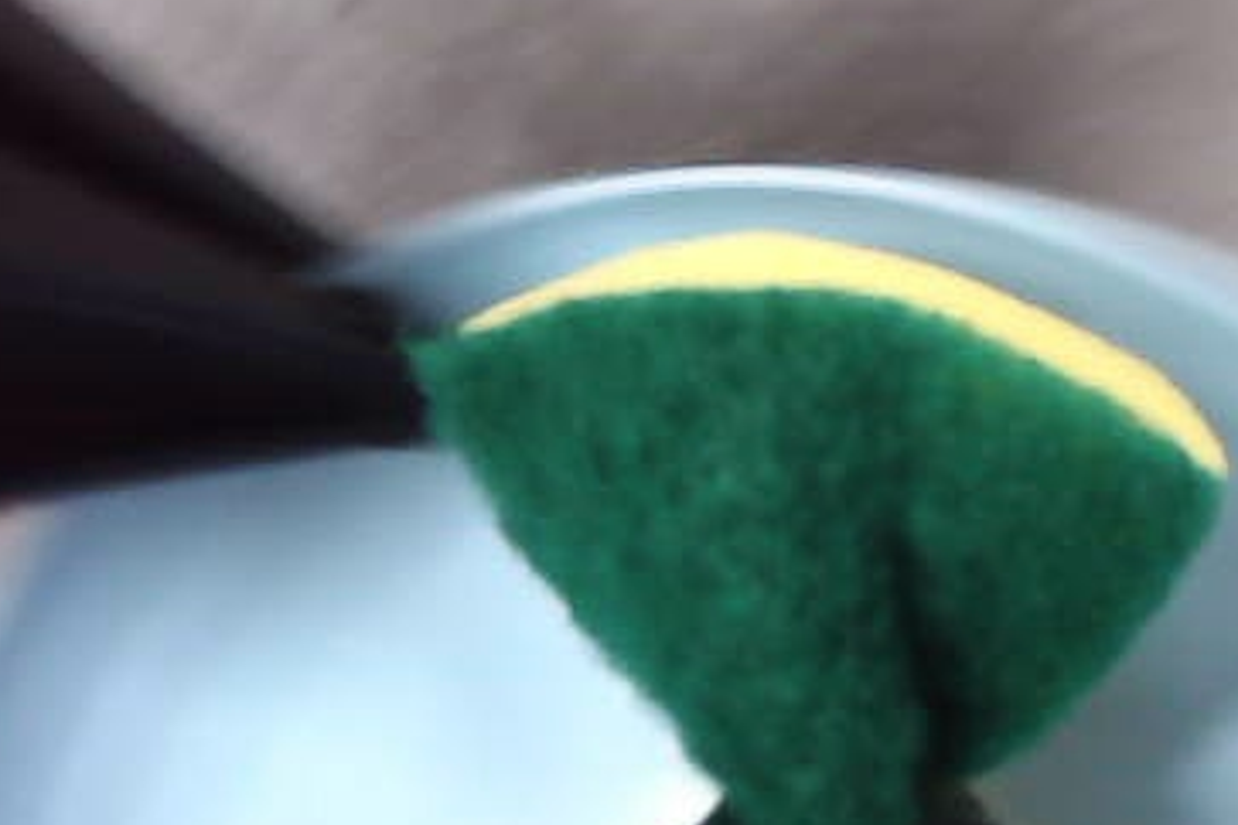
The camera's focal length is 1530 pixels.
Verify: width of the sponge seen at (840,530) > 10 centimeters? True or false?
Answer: False.
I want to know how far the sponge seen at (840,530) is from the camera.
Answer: ~13.8 centimeters.
